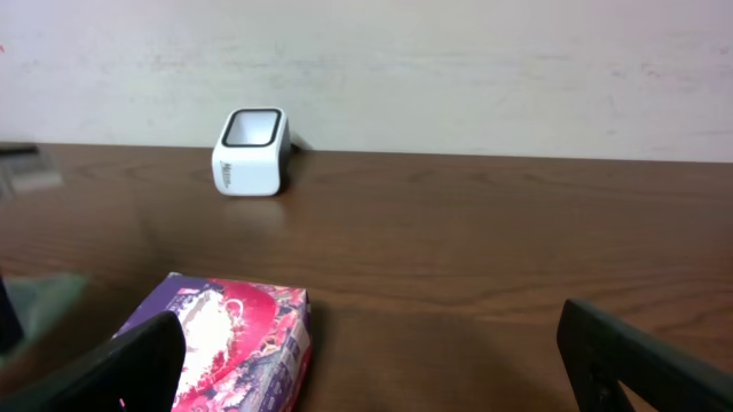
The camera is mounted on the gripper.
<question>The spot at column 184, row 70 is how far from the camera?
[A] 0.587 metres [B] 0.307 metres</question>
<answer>[A] 0.587 metres</answer>
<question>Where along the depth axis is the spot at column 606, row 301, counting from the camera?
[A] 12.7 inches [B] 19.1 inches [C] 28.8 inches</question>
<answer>[A] 12.7 inches</answer>
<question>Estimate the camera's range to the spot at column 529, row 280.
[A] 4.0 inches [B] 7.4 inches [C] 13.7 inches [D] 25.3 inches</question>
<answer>[C] 13.7 inches</answer>
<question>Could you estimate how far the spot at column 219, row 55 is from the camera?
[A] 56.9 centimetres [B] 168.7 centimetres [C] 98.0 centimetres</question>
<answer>[A] 56.9 centimetres</answer>
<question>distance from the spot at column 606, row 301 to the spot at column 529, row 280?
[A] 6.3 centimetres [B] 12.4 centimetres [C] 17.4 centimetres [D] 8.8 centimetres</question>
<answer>[A] 6.3 centimetres</answer>
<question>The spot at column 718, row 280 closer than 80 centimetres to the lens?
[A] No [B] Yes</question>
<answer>[B] Yes</answer>
